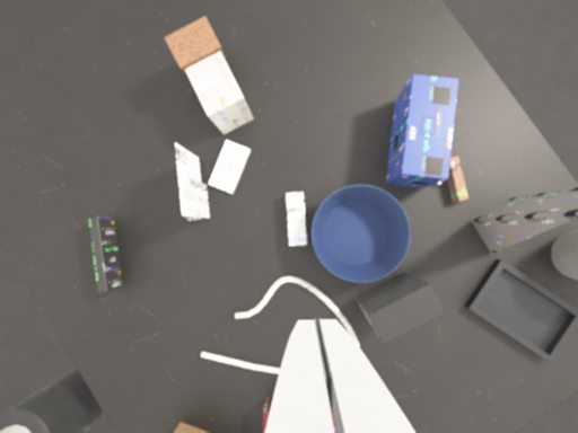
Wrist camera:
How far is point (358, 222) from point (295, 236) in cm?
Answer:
8.3
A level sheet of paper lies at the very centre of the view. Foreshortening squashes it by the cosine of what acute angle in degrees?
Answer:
4
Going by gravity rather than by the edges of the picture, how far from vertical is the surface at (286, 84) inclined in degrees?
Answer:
90
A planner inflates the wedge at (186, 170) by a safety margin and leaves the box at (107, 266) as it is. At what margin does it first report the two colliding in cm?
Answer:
9.9
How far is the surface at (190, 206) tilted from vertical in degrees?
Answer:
0
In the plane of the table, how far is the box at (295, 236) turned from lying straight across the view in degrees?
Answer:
86
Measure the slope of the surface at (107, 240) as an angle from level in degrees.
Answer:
90
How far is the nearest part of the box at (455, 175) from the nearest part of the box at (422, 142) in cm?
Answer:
1.9
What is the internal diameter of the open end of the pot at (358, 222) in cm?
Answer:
10.9
